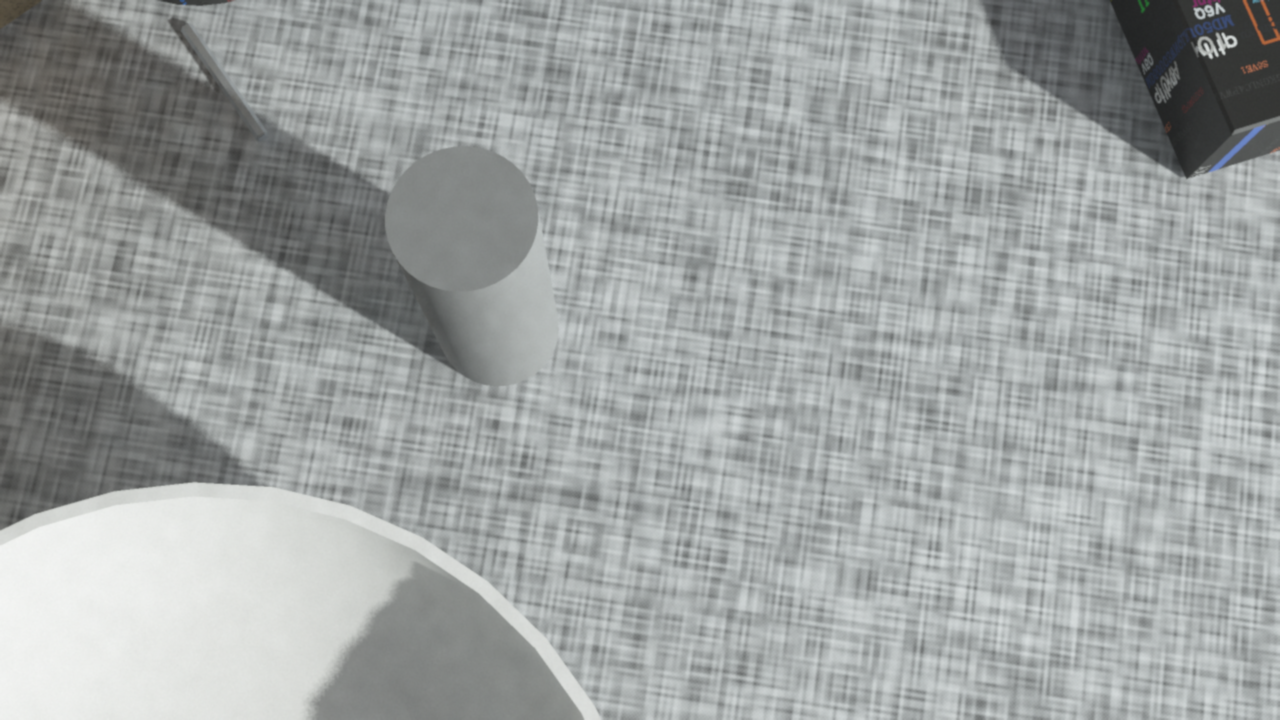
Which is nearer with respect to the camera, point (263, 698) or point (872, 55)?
point (263, 698)

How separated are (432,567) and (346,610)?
3.7 centimetres

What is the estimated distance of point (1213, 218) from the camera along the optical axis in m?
0.390

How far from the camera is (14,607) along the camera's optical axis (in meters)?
0.334

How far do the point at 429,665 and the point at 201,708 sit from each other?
0.058 metres

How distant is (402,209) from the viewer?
299mm

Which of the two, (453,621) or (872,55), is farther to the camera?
(872,55)

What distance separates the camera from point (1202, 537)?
371 mm

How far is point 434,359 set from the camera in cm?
38.0

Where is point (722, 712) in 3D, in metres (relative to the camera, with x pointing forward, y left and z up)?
(0.360, -0.020, -0.085)

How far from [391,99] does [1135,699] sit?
242mm

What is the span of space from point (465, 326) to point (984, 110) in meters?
0.160

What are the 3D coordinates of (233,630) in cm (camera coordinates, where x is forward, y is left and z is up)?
(35.0, 9.5, -6.3)

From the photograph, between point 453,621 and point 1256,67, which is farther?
point 1256,67

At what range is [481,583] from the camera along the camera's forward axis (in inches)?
12.34

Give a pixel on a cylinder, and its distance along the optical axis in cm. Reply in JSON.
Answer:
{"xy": [476, 262], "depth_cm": 29.6}

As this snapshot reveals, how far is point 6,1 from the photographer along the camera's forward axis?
39.4cm

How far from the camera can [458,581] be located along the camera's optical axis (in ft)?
1.034
